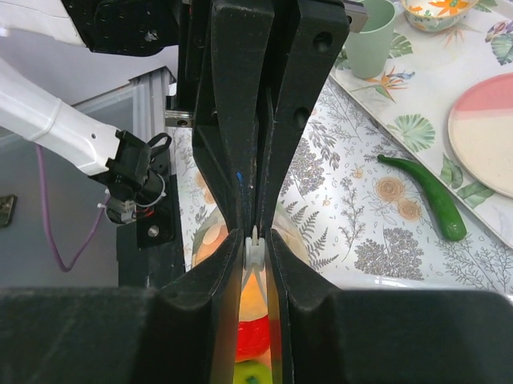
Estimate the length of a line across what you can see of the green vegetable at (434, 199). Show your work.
True size ≈ 13.8 cm
Edges: (398, 158), (465, 236)
Apparent size = √((465 − 398)² + (236 − 158)²) = 103 px
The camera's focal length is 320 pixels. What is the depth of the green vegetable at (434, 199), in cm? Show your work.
Depth = focal length × true size ÷ apparent size = 320 × 13.8 ÷ 103 = 42.9 cm
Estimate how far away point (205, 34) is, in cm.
12.9
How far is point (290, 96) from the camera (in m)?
0.136
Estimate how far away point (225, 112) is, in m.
0.134
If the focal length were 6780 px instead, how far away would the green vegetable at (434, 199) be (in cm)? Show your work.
Depth = focal length × true size ÷ apparent size = 6780 × 13.8 ÷ 103 = 908.4 cm
